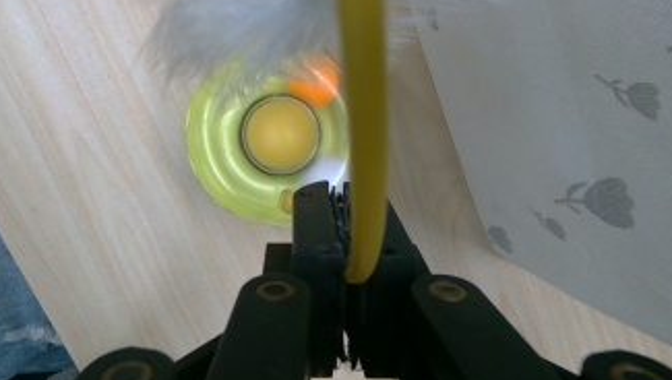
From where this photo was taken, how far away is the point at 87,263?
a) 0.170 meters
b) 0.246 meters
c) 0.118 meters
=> b) 0.246 meters
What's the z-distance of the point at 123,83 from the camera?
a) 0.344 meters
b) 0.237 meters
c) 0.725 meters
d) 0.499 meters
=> b) 0.237 meters
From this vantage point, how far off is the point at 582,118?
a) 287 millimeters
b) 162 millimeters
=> b) 162 millimeters
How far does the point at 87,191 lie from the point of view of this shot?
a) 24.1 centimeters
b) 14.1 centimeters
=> a) 24.1 centimeters
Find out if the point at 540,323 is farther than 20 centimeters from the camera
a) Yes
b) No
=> a) Yes
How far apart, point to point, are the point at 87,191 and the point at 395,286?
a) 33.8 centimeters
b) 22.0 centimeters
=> b) 22.0 centimeters
